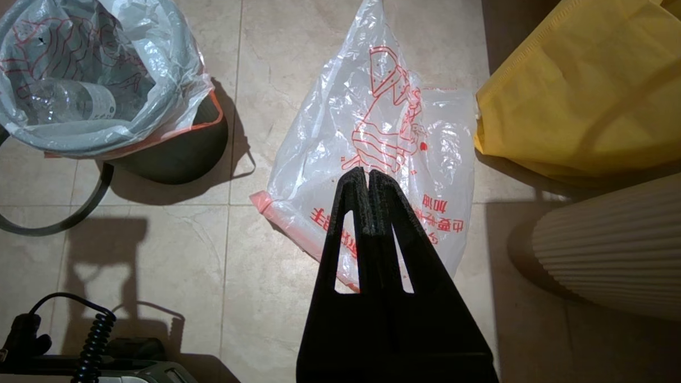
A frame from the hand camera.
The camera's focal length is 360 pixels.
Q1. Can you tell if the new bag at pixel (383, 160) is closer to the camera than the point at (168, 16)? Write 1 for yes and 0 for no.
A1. 0

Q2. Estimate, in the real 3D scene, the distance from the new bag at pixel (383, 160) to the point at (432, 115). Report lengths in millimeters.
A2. 112

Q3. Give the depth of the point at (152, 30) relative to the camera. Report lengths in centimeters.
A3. 49.4

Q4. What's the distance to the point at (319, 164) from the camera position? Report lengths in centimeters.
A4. 62.6

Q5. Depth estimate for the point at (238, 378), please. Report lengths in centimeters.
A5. 60.5

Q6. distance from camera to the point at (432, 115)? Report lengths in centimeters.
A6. 61.3

